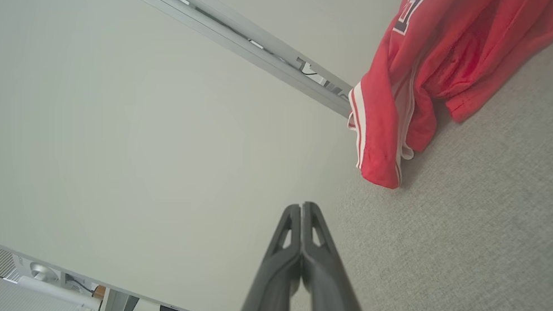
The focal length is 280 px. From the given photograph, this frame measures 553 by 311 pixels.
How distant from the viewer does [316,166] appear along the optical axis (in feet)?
2.43

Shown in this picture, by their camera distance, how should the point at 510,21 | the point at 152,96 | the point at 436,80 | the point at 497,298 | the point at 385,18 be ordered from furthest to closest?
the point at 152,96, the point at 385,18, the point at 436,80, the point at 510,21, the point at 497,298

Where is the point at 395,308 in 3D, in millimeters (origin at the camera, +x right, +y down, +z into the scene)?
(87, 112, 193)

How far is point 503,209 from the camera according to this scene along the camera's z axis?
150 mm

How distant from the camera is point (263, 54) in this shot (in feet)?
2.07

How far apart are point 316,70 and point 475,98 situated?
459 mm

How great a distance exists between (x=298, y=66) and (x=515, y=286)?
1.913 feet

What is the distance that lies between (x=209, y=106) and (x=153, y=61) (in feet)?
0.52

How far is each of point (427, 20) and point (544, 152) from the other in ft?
0.38

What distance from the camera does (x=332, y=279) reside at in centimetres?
6.8

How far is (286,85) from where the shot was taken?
0.66m

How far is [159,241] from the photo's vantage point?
917mm

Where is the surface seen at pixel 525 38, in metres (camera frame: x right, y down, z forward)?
(0.176, -0.083, 0.181)

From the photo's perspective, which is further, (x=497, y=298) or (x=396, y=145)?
(x=396, y=145)

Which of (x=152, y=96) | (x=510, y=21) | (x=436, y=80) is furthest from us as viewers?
(x=152, y=96)

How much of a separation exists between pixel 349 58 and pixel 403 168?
41.7 centimetres

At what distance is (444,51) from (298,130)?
1.652 ft

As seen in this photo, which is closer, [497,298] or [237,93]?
[497,298]

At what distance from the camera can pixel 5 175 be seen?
851 millimetres

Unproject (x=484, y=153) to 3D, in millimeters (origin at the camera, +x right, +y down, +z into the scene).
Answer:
(146, -1, 183)

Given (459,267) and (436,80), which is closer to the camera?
(459,267)

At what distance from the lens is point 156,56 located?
661 mm

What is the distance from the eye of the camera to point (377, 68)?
231mm
